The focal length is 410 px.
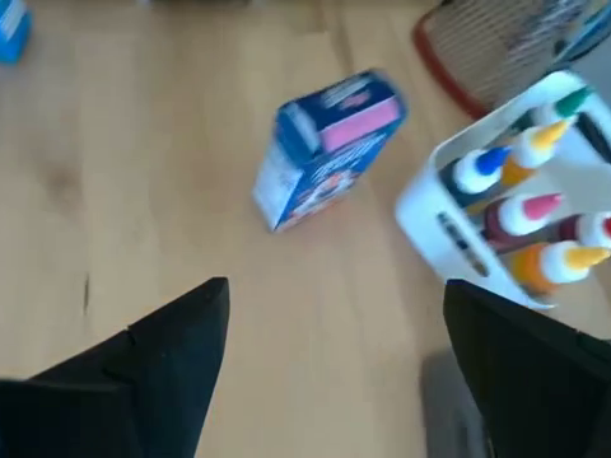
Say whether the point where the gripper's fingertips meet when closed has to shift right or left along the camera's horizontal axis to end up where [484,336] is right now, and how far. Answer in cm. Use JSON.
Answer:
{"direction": "right", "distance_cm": 2.8}

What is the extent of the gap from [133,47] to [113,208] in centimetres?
15.3

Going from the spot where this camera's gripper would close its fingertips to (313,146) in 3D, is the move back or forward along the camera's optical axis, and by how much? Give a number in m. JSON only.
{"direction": "forward", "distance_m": 0.119}

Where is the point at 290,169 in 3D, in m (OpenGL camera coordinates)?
(-0.009, 0.036, -0.251)

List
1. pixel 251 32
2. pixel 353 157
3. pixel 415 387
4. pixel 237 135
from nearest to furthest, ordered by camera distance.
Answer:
1. pixel 353 157
2. pixel 415 387
3. pixel 237 135
4. pixel 251 32

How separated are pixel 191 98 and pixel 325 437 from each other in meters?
0.295

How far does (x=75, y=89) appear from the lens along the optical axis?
33.8 centimetres

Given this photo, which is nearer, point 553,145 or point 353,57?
point 553,145

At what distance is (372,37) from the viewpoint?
43.4 cm

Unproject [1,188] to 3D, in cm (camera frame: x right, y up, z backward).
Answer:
(-22.3, 2.9, -30.0)

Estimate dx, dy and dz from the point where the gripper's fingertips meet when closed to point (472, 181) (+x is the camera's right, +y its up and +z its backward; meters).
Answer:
(0.106, 0.051, -0.176)

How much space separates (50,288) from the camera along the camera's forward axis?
0.941 feet

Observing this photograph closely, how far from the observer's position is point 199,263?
0.317 metres

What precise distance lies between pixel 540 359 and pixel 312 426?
26.1 cm

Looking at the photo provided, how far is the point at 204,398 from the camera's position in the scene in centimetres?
8.8

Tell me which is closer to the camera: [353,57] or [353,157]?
[353,157]

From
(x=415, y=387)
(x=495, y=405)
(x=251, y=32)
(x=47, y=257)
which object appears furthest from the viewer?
(x=251, y=32)

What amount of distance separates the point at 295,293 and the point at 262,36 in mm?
252

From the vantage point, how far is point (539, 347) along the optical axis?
71 mm

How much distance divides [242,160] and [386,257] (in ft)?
0.487

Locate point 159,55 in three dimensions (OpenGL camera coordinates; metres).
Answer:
(-0.130, 0.155, -0.366)

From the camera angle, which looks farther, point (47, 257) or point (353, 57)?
point (353, 57)

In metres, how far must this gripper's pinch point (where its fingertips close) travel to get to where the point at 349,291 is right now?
0.233

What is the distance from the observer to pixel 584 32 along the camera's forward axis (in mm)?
334

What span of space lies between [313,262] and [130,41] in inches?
10.03

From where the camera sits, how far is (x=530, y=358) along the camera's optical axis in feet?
0.240

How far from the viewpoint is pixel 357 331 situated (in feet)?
1.082
